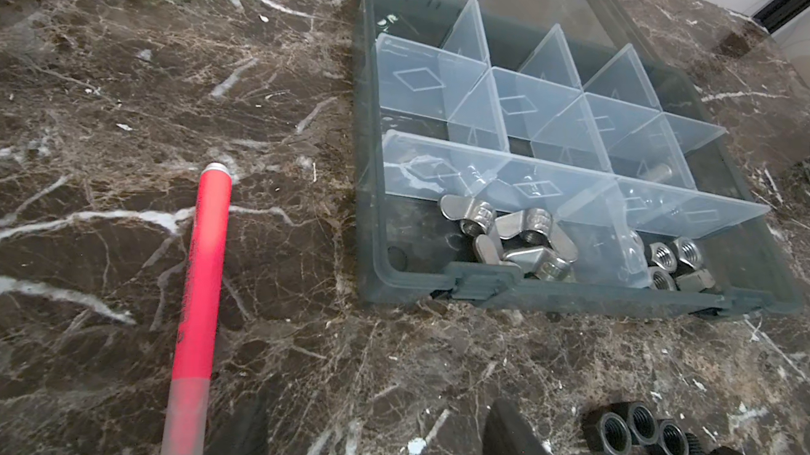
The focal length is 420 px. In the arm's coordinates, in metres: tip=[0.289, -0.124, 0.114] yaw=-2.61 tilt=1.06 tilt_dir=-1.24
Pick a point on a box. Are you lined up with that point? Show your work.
Box: at (554, 297)
Going straight down, the gripper lands at: (287, 448)
Gap right in the picture ≈ 0.128 m
Gap up in the picture ≈ 0.063 m
Picture right, in the arm's axes = (cos(yaw), sin(yaw)) = (cos(-2.61), sin(-2.61)) = (-0.862, -0.507)
Picture up, in the arm's axes = (-sin(yaw), cos(yaw)) = (0.507, -0.862)
Move = gap right × picture right + gap up × picture up = 0.128 × (-0.862, -0.507) + 0.063 × (0.507, -0.862) = (-0.078, -0.119) m
Target = tip + move = (0.289, -0.124) + (-0.078, -0.119) = (0.211, -0.243) m
Distance to move = √((-0.078)² + (-0.119)²) = 0.142 m
Lined up (within 0.02 m)? 0.142 ≥ 0.02, so no
